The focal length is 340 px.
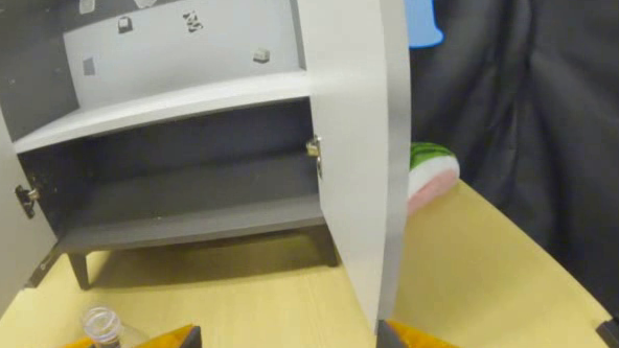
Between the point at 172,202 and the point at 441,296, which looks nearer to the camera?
the point at 441,296

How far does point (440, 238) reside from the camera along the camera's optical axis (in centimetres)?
58.9

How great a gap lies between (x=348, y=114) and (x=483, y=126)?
2.476ft

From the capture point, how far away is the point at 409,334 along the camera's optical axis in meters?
0.123

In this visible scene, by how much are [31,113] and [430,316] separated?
766 mm

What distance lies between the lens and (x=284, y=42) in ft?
2.060

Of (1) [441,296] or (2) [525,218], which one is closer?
(1) [441,296]

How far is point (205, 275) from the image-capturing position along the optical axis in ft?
1.940

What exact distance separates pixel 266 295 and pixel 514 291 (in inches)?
16.59

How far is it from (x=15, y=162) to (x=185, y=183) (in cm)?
33.1

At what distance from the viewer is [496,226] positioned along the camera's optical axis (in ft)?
1.933

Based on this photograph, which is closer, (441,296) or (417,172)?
(441,296)

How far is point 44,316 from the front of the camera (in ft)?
1.587

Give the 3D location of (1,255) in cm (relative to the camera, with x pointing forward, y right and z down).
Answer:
(30.3, -42.9, 12.2)

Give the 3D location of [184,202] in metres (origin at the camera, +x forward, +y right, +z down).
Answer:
(0.566, -0.223, 0.056)

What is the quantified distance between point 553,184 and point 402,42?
0.991 meters

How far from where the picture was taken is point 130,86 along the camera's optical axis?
2.008 feet

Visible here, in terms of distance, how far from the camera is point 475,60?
753 mm

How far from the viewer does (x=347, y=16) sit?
0.685ft

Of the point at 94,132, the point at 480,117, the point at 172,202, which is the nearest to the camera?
the point at 94,132

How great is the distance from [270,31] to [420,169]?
42.2 cm

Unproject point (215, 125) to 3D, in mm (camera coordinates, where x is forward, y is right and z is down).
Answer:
(650, -187, -112)

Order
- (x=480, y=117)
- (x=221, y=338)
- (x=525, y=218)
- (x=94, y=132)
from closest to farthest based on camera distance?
(x=94, y=132) < (x=221, y=338) < (x=480, y=117) < (x=525, y=218)
